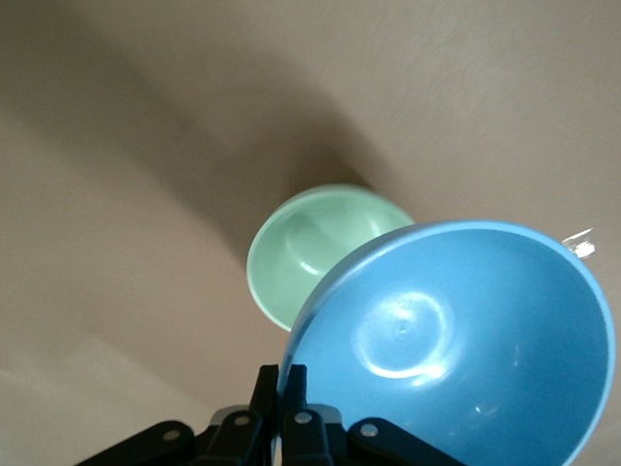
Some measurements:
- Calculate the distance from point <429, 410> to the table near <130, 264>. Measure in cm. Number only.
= 27.8
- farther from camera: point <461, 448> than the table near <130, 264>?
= No
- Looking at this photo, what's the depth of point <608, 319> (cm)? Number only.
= 14.9
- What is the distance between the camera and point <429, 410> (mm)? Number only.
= 199
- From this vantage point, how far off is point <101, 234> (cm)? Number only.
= 34.0
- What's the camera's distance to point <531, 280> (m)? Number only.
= 0.164
